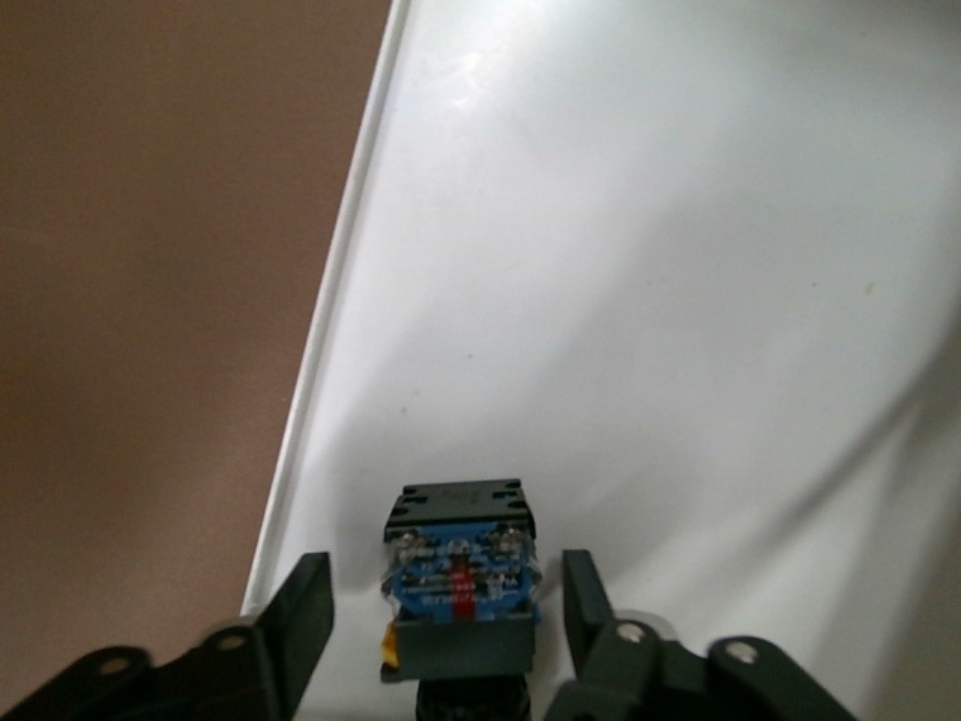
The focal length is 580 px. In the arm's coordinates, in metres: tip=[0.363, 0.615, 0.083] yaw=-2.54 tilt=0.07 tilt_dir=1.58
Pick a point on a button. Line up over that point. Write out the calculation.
Button: at (458, 577)
Going straight down, the gripper lands at: (445, 574)
Offset right in the image ≈ 0.006 m
Offset up in the image ≈ 0.014 m
Image right, in the arm's axes = (cos(yaw), sin(yaw)) = (cos(-2.54), sin(-2.54)) = (-0.824, -0.566)
Image up, in the arm's axes = (-sin(yaw), cos(yaw)) = (0.566, -0.824)
Move = offset right * image right + offset up * image up = 0.006 * (-0.824, -0.566) + 0.014 * (0.566, -0.824) = (0.003, -0.015) m
Target = tip + move = (0.363, 0.615) + (0.003, -0.015) = (0.366, 0.600) m
Length of the move = sqrt(0.003^2 + (-0.015)^2) = 0.015 m
Already lined up (within 0.02 m)? 0.015 < 0.02, so yes
